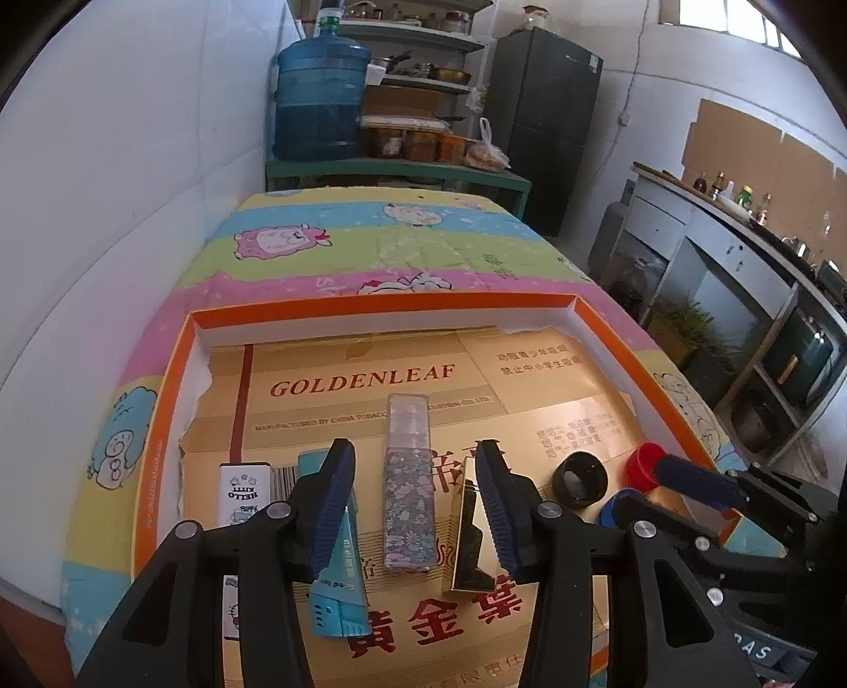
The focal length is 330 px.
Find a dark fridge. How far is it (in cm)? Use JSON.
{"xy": [540, 122], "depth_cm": 148.2}
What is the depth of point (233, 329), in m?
0.191
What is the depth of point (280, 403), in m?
0.173
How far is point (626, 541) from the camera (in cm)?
6.2
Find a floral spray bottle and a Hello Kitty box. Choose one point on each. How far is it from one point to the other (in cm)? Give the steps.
Floral spray bottle: pixel (409, 492), depth ≈ 12.4 cm
Hello Kitty box: pixel (245, 492), depth ≈ 11.7 cm
Difference across the image ≈ 7.0 cm
Depth difference = 12.4 − 11.7 = 0.7 cm
Distance = √(difference across the image² + depth difference²) = √(7.0² + 0.7²) = 7.0 cm
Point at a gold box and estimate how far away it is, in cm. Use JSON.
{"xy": [469, 535], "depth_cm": 11.7}
